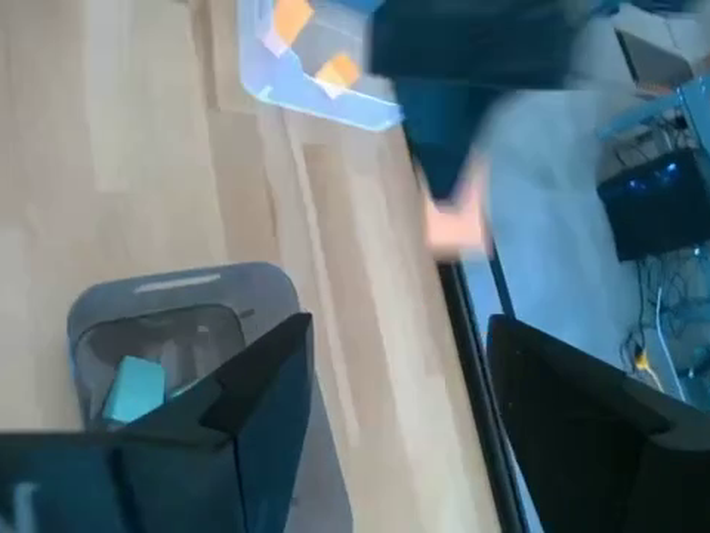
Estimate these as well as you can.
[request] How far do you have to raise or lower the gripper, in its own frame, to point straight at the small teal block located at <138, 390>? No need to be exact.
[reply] 13 cm down.
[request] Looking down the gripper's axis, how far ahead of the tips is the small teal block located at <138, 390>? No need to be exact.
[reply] 17 cm.
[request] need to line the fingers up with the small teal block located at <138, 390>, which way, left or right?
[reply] Left.
